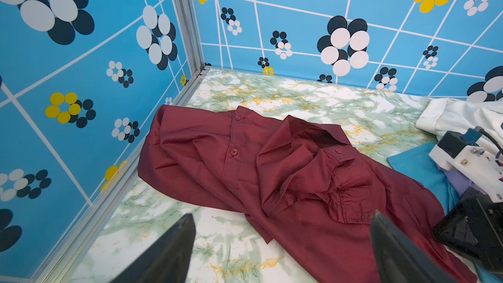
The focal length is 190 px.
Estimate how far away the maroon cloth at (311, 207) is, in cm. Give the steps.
Real size ≈ 21.4 cm
Opposite edges: (286, 251), (350, 144)
Size in the image = √((350 - 286)² + (251 - 144)²) = 125 px
Depth = focal length · real size / size in the image = 190 · 21.4 / 125 = 32.5 cm
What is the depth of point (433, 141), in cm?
47.2
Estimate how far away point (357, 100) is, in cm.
57.4
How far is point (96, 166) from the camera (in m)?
0.37
